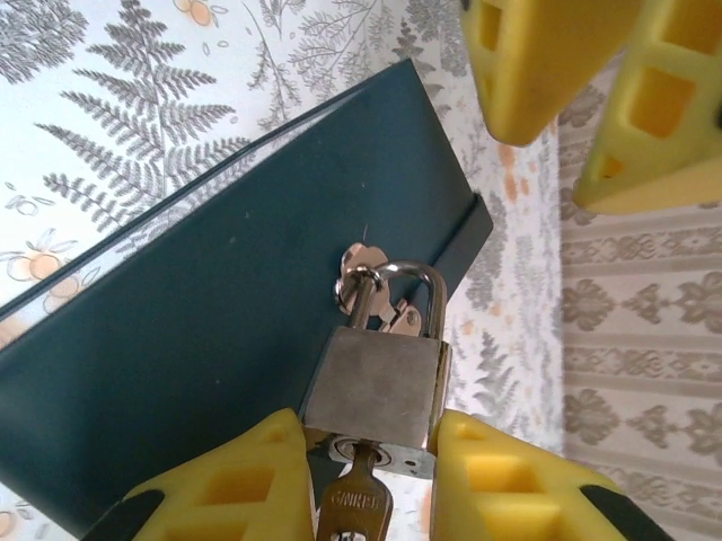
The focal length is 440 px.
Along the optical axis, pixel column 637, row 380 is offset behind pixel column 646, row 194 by 44 centimetres.
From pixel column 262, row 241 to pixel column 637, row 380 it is 56 centimetres.
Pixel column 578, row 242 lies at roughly 59 centimetres from the camera.
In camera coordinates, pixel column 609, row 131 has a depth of 8 centimetres.
